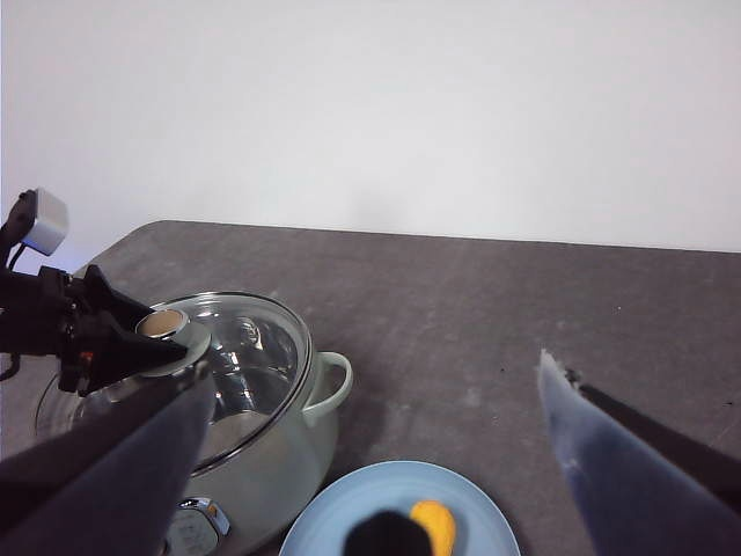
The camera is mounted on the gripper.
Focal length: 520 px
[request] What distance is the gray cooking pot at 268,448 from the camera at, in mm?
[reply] 411 millimetres
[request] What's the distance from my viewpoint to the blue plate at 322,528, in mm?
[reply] 460 millimetres
